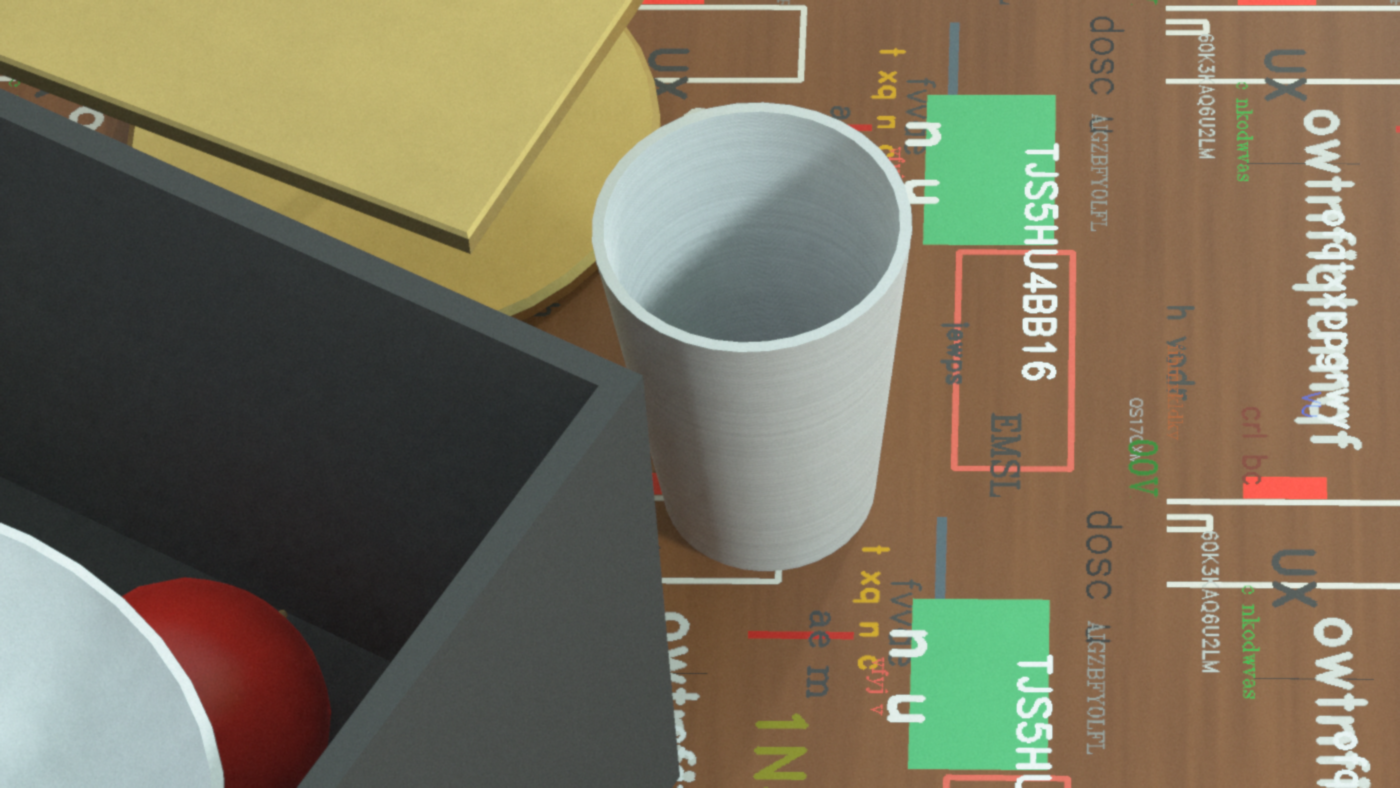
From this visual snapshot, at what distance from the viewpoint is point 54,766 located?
4.744ft

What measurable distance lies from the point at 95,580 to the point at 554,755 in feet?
0.424

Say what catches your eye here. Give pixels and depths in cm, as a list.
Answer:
- cup (758,269): 161.3 cm

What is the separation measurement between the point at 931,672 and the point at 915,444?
0.245ft

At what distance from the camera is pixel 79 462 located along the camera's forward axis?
1.616 meters

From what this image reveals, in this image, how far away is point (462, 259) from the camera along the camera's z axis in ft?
5.507

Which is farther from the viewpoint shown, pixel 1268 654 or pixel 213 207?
pixel 1268 654

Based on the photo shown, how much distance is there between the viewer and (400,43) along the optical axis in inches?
60.23

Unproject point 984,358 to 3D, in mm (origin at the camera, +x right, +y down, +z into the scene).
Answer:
(77, -10, 1659)

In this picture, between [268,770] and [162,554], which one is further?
[162,554]

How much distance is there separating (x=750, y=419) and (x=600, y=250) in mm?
58

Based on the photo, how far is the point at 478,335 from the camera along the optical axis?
1458mm

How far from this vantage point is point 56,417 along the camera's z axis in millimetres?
1605

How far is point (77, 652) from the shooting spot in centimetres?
144.2

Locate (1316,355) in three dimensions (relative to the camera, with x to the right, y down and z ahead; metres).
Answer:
(0.167, -0.010, 1.654)

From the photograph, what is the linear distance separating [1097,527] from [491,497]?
19.3cm

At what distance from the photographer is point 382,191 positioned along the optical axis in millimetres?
1501

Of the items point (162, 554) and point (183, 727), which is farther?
point (162, 554)
